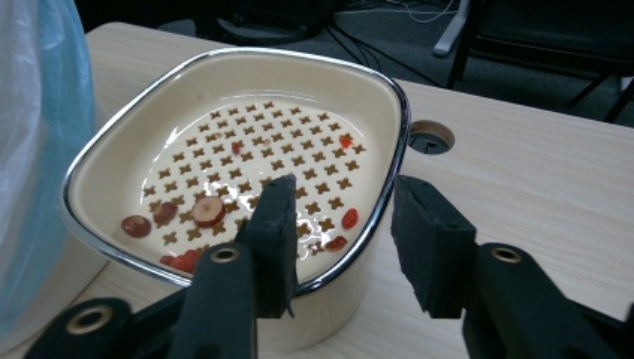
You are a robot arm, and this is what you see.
1. which is deeper pixel 57,305 or pixel 501,111
a) pixel 57,305
b) pixel 501,111
b) pixel 501,111
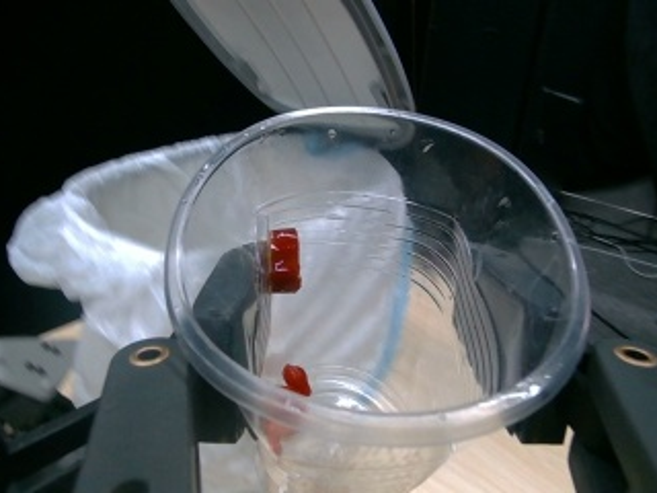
2. which is deeper pixel 565,81 or pixel 567,192
a) pixel 567,192
b) pixel 565,81
a) pixel 567,192
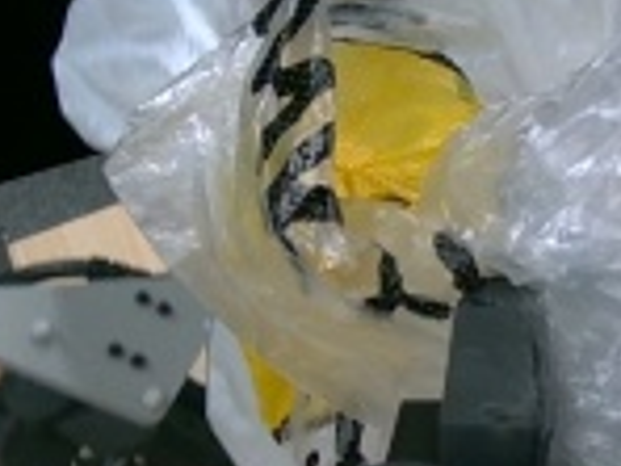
3. which is deeper pixel 186,463 or pixel 518,333
a) pixel 518,333
b) pixel 186,463
b) pixel 186,463
